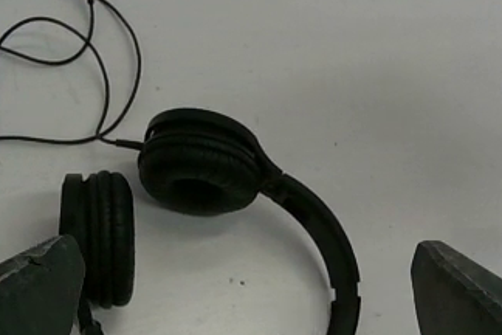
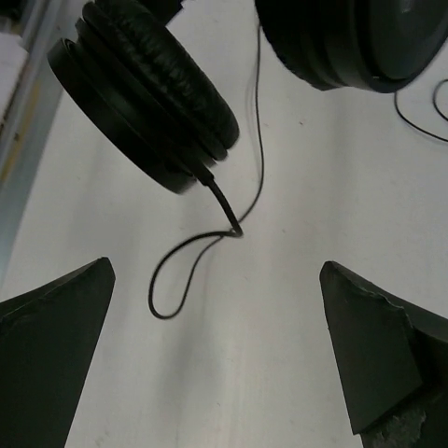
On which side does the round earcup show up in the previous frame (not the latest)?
Left.

